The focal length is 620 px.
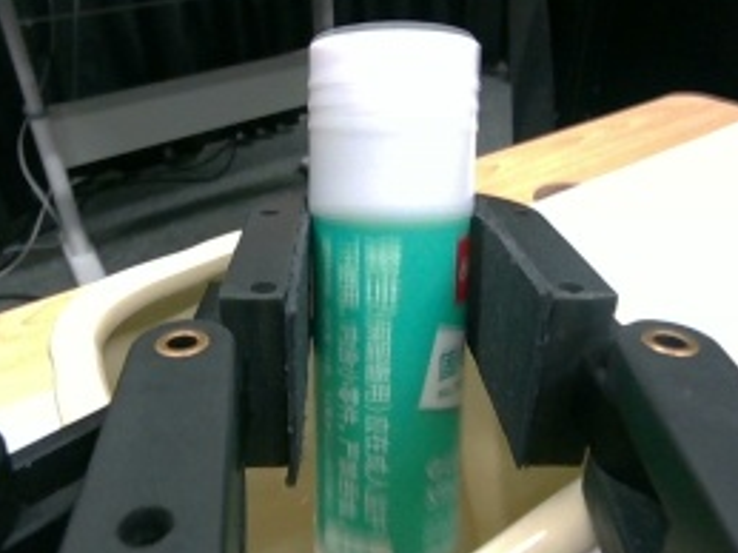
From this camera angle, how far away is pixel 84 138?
1.451 meters

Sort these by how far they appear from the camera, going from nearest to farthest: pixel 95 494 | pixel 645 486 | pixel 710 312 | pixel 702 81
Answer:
1. pixel 95 494
2. pixel 645 486
3. pixel 710 312
4. pixel 702 81

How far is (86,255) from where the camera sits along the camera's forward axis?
1.492m

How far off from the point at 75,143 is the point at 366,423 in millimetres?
1557

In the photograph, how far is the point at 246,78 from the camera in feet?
5.292

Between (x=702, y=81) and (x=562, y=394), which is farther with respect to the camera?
(x=702, y=81)

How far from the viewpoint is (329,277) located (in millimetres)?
102

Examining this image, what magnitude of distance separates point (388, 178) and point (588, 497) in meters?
0.053

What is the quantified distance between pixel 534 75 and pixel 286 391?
1.446 m

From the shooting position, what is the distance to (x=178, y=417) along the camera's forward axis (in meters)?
0.061

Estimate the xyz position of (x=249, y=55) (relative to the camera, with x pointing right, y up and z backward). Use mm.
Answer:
(-380, 699, -1934)

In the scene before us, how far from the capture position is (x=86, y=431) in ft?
0.231

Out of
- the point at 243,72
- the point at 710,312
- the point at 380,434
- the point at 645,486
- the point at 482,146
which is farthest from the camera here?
the point at 482,146

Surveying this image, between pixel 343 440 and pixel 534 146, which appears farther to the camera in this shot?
pixel 534 146

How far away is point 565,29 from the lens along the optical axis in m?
1.324

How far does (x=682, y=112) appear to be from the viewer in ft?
1.728

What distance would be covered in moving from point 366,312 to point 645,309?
0.217m

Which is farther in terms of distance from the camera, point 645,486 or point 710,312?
point 710,312

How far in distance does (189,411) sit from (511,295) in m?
0.048

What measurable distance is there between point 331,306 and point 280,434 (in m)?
0.026

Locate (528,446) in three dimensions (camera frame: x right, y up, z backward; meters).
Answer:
(0.022, -0.023, -0.086)

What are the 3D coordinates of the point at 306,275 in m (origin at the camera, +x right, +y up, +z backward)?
(-0.010, 0.000, -0.094)

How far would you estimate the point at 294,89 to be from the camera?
1717 mm
